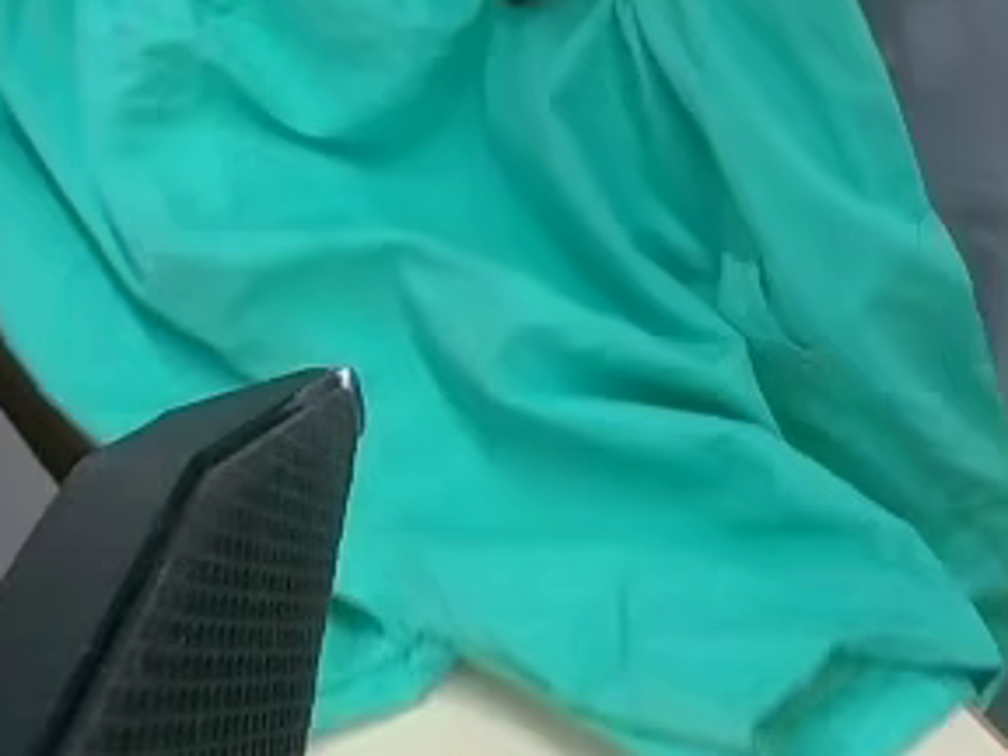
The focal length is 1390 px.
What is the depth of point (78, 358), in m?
0.353
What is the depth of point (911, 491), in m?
0.375
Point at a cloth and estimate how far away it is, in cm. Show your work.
Position in the image: (698, 481)
Edges: (61, 402), (881, 66)
Apparent span = sqrt((881 - 61)^2 + (402 - 66)^2) = 886 px
True span: about 22.4 cm
Depth = focal length * true span / apparent span = 1390 * 22.4 / 886 = 35.1 cm
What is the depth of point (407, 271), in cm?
35.1
